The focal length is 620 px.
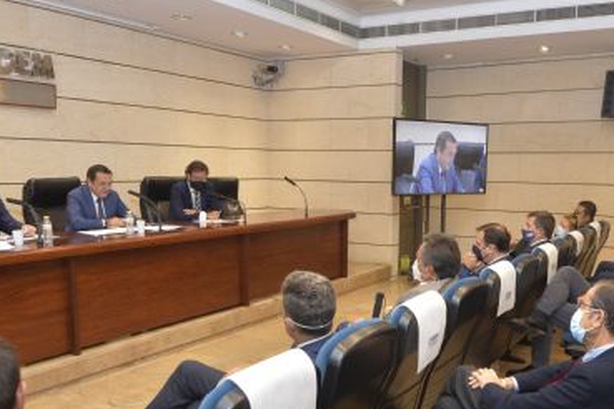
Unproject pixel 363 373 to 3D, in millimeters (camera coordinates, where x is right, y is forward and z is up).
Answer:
(185, 1974, -549)

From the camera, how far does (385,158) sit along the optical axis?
8218mm

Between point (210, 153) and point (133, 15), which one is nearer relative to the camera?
point (133, 15)

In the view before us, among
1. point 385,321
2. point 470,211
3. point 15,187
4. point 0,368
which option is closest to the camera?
point 0,368

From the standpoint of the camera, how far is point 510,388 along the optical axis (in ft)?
7.60

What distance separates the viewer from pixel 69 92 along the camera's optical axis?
663 centimetres

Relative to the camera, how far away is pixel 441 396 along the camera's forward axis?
8.87ft

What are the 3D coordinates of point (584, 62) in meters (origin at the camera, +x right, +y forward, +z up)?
(3.67, 8.12, 1.87)

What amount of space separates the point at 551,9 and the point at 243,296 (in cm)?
464

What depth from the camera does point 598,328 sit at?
2116 mm

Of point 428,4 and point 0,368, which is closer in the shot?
point 0,368

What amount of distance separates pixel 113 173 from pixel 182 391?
5.33 metres

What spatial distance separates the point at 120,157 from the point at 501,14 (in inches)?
182

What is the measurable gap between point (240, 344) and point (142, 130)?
3.36m

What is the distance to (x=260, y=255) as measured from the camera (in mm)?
5889

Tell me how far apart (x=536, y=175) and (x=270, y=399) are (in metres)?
7.77

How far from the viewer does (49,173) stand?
649 centimetres

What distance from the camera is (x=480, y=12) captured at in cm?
737

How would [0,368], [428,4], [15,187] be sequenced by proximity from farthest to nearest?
[428,4] > [15,187] > [0,368]

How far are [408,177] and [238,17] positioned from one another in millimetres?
2723

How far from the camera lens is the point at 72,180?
578 centimetres

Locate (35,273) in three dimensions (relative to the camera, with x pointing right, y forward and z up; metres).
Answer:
(-1.68, 4.01, -0.44)

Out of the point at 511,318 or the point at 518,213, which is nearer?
the point at 511,318
